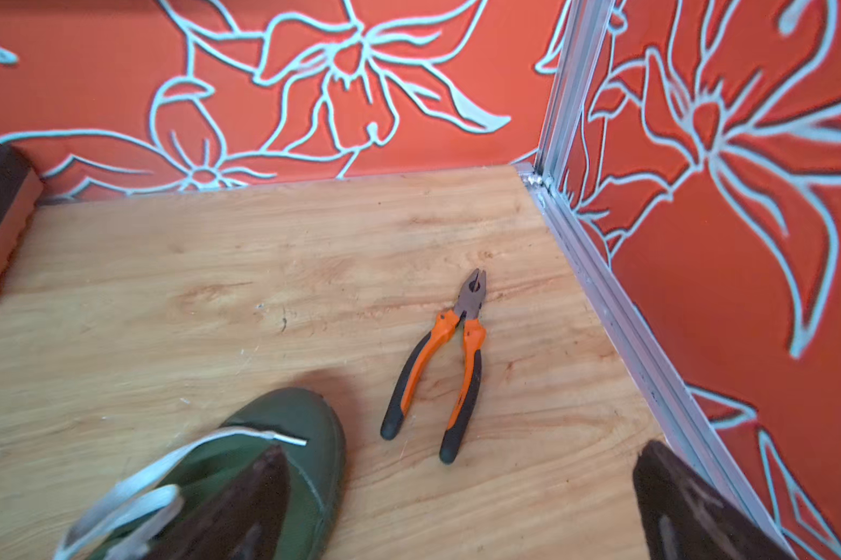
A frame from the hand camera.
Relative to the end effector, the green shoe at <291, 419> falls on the left.
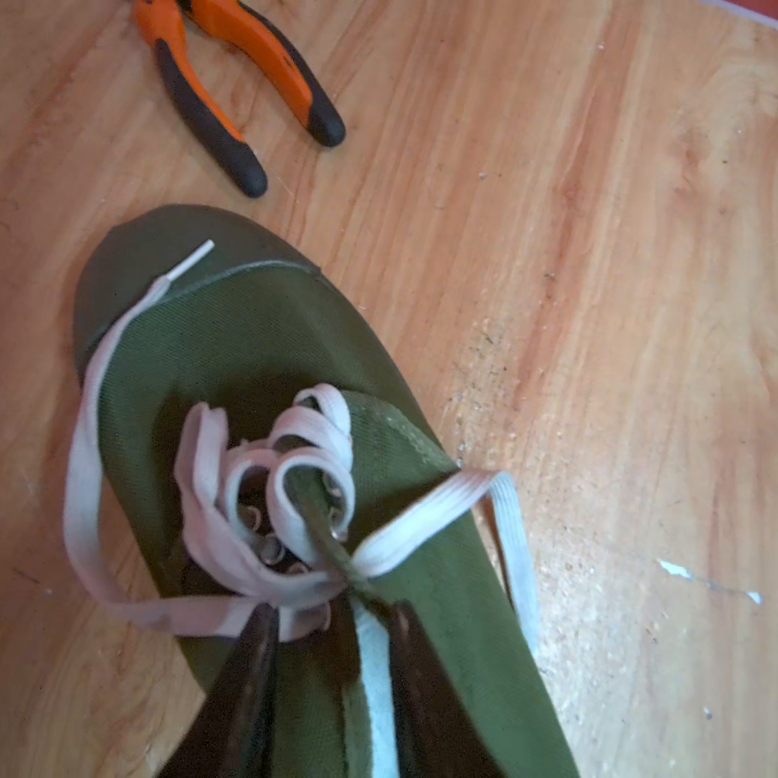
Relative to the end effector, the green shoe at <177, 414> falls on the left.
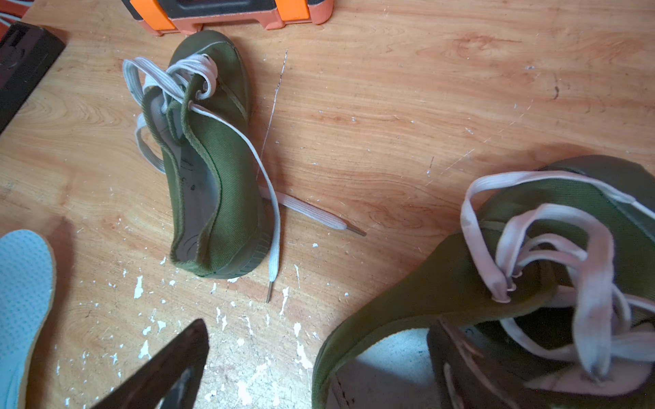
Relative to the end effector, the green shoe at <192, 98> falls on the left.
